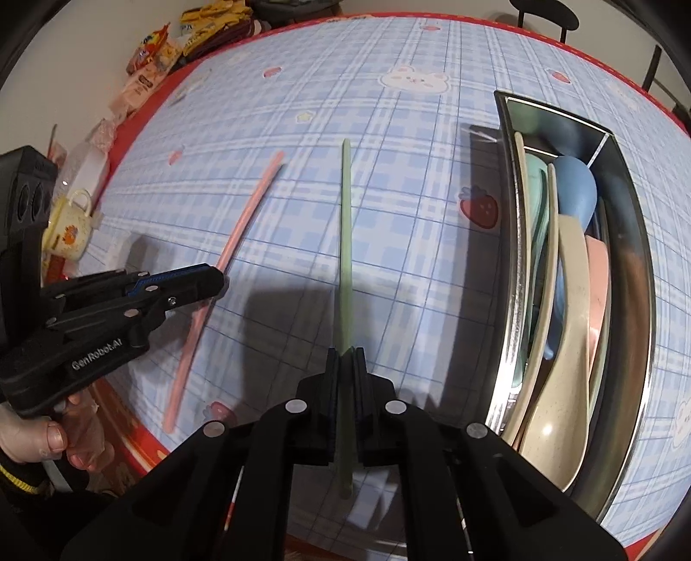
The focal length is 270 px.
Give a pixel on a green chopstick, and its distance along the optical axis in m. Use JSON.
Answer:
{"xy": [345, 241], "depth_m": 0.152}

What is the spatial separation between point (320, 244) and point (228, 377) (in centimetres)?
10.2

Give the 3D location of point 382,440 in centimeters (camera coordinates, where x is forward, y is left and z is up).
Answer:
(6.9, -1.2, -4.6)

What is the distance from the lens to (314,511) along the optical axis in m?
0.115

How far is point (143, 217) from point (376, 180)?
25.7cm

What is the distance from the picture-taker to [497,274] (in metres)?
0.126

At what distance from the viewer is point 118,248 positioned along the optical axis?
0.768ft

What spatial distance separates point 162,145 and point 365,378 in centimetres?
39.9

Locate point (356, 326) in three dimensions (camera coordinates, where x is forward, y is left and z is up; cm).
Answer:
(13.9, -0.7, -2.1)

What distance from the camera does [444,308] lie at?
0.130 m

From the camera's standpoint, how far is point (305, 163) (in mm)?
181

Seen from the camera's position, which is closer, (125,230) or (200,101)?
(125,230)

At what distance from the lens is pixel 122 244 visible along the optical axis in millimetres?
232

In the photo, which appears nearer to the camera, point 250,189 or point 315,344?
point 315,344

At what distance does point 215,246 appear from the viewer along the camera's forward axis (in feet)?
0.597

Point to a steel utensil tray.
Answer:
(643, 276)

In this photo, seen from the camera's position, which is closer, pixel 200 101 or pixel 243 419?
pixel 243 419

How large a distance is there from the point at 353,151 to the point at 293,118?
0.270ft

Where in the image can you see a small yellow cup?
[69, 228]

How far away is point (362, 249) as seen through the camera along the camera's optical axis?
150mm
